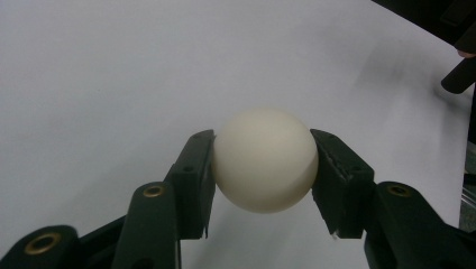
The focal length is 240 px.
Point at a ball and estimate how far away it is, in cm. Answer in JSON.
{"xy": [265, 159], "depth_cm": 7.0}
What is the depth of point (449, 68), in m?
0.339
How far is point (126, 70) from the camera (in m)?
0.197
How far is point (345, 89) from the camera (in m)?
0.254
